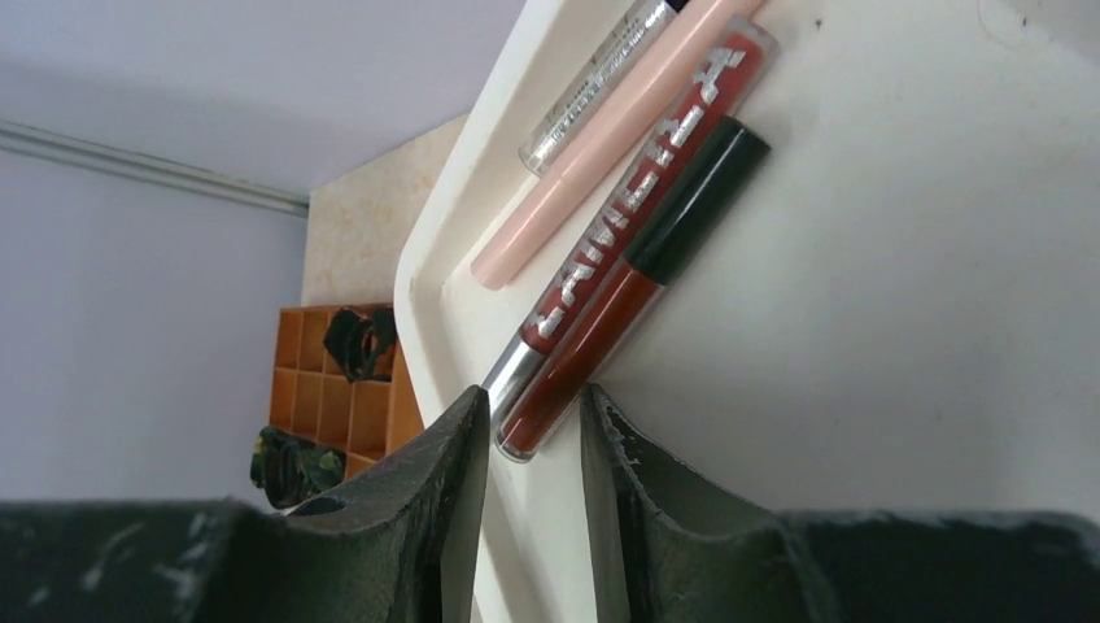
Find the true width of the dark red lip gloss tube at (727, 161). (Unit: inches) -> 0.5 in
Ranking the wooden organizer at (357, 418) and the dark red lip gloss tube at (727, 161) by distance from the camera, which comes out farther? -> the wooden organizer
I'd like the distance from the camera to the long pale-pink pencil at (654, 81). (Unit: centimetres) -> 13.7 cm
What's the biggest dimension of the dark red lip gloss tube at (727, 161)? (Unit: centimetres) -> 10.0 cm
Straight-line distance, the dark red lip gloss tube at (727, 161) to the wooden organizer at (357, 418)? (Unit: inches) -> 23.9 in
